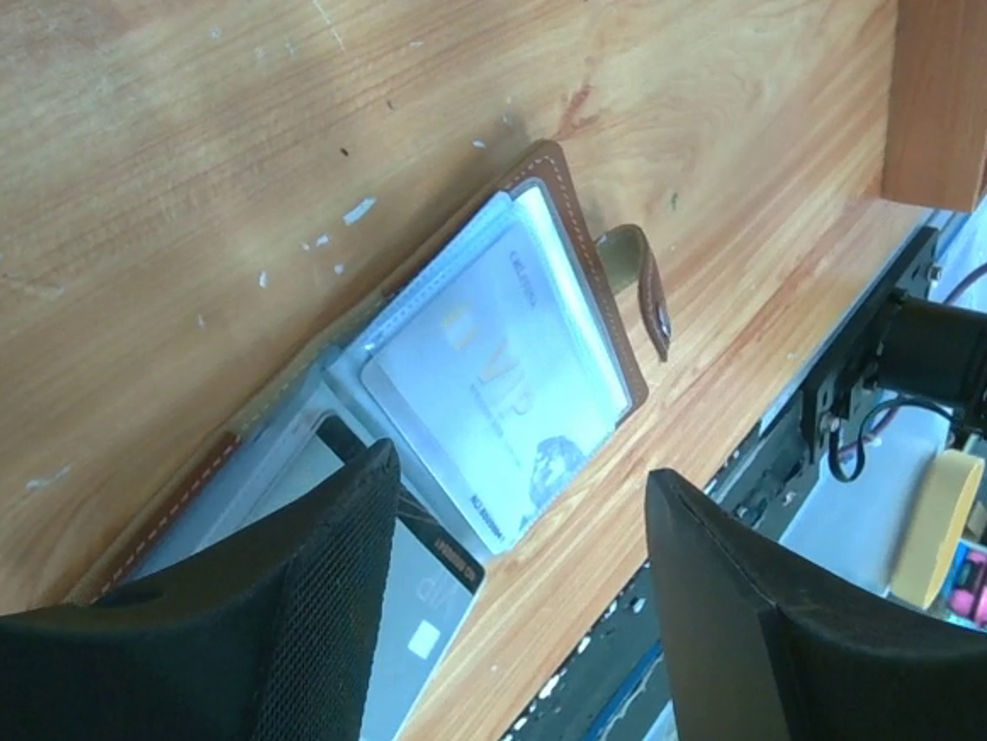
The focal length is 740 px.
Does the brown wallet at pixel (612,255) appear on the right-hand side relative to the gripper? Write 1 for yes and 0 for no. 1
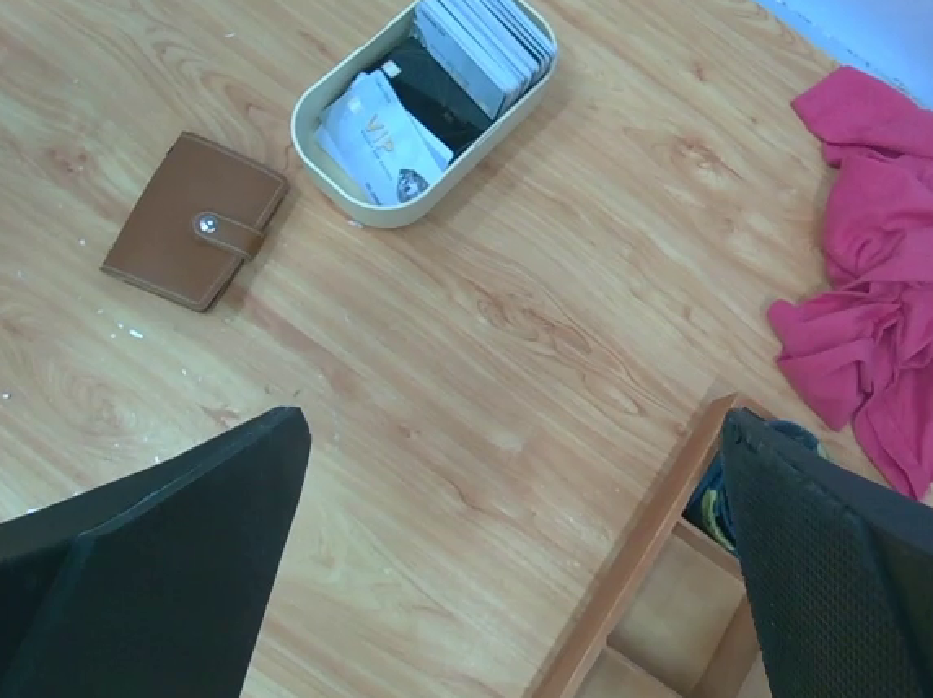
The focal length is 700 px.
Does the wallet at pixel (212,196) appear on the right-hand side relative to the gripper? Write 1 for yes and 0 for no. 0
